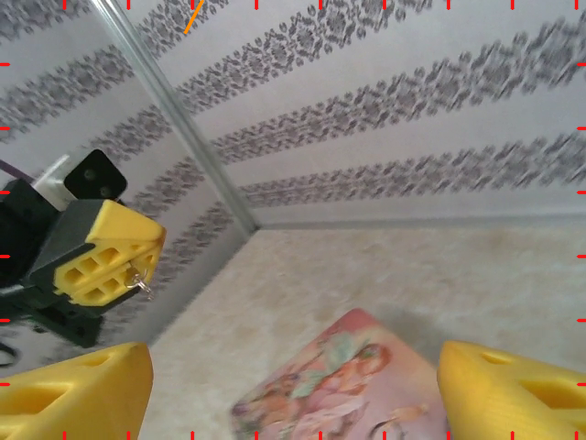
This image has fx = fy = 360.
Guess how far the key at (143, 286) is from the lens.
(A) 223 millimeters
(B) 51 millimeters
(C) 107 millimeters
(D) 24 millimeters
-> (A)
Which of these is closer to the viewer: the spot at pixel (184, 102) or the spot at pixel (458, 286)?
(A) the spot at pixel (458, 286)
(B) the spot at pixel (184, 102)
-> (A)
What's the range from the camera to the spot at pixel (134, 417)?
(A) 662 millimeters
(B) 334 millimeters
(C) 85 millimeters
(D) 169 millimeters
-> (C)
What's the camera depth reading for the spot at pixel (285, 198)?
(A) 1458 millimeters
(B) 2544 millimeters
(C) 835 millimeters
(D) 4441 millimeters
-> (C)
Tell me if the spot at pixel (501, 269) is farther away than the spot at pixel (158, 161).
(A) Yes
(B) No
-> (B)
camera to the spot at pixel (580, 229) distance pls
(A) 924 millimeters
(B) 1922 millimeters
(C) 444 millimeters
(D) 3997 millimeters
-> (C)
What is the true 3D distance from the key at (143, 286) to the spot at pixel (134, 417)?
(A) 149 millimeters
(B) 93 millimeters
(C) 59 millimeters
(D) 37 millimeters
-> (A)
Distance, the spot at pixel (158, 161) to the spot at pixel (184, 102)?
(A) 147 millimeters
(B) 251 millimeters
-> (A)
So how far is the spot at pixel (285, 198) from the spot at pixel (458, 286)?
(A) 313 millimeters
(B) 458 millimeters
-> (B)
